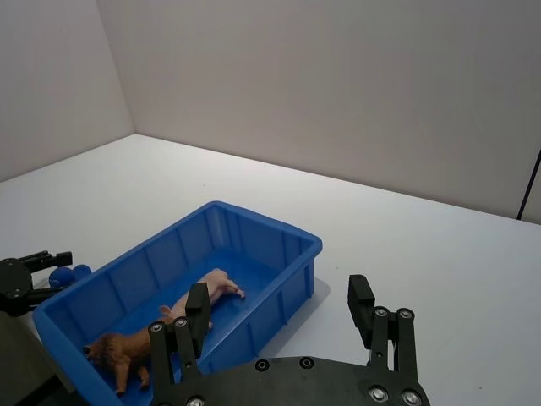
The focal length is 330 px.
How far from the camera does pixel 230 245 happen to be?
0.460m

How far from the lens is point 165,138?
34.85 inches

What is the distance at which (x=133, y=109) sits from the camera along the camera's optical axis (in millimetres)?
908

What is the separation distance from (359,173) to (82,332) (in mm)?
483

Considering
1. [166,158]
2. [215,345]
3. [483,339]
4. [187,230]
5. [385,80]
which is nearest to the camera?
[215,345]

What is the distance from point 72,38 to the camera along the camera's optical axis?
0.774m

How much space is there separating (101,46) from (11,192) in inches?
16.15

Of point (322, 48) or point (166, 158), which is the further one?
point (166, 158)

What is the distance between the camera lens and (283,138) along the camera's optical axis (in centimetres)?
66.8

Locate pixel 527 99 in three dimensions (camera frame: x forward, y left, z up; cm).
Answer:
(42.7, -33.2, 13.5)

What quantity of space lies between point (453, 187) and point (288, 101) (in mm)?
322

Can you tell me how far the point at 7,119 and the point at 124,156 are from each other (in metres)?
0.255

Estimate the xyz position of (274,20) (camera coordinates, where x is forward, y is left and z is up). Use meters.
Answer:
(0.570, -0.004, 0.316)

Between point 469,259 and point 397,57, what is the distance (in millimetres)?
304

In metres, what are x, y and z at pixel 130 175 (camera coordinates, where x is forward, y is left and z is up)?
(0.710, 0.303, 0.060)

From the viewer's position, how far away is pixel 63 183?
2.333 ft

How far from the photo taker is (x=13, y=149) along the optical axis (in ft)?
2.483

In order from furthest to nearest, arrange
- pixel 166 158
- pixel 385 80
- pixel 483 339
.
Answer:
pixel 166 158, pixel 385 80, pixel 483 339

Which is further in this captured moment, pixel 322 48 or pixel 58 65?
pixel 58 65

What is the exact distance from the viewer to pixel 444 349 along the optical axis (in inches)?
12.62

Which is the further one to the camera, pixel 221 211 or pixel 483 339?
pixel 221 211

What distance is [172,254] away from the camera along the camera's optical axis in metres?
0.406

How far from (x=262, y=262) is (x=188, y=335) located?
299 mm
